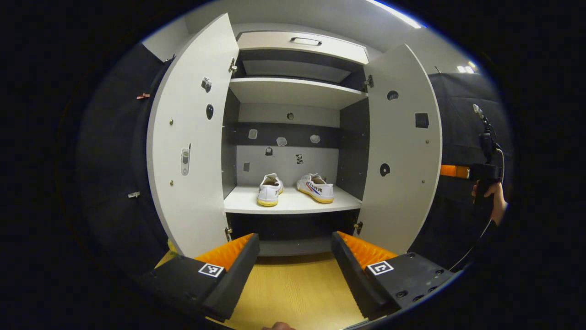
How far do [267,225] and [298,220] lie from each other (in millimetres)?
153

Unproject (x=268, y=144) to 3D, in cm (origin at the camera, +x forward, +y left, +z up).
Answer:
(65.4, 11.2, 11.1)

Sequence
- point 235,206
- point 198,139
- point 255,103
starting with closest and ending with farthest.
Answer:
point 198,139, point 235,206, point 255,103

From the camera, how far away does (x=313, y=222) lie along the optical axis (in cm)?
64.1

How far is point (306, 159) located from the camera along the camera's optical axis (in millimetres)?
684

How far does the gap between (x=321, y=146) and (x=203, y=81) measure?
1.899 feet

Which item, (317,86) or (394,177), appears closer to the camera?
(394,177)

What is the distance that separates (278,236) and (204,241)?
0.334 m

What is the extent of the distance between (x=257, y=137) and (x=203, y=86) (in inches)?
16.99

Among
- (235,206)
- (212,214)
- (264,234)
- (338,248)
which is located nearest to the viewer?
(338,248)

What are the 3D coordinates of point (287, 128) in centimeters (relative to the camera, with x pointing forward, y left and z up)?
(65.5, 2.5, 19.3)

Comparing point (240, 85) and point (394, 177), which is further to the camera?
point (240, 85)

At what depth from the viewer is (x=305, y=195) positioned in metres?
0.557

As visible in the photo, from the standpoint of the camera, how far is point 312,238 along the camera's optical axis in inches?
20.03

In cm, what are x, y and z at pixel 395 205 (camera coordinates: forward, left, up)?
(30.3, -27.0, -12.0)

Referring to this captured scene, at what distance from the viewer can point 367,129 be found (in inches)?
17.87

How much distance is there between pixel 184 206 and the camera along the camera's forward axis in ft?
0.632

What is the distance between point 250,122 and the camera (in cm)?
63.2

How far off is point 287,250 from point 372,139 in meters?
0.515

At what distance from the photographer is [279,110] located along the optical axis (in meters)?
0.641

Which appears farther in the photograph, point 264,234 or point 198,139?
point 264,234

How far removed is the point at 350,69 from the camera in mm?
462

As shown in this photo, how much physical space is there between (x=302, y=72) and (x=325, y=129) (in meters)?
0.349
